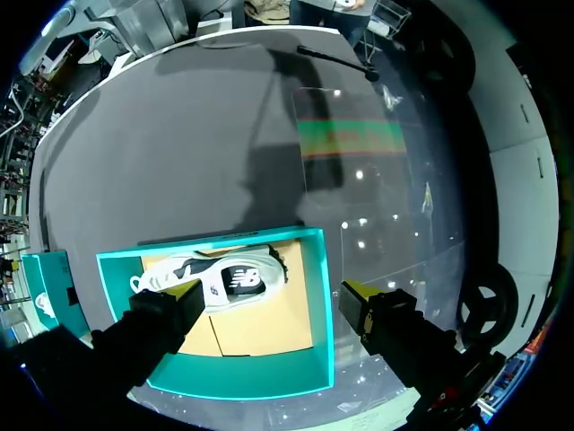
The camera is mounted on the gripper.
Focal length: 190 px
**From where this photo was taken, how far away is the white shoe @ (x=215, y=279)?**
Roughly 253 millimeters.

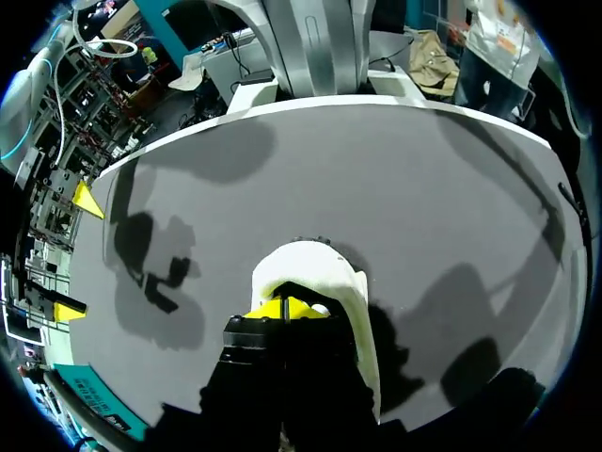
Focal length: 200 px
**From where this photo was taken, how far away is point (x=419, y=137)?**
Roughly 233 millimeters.

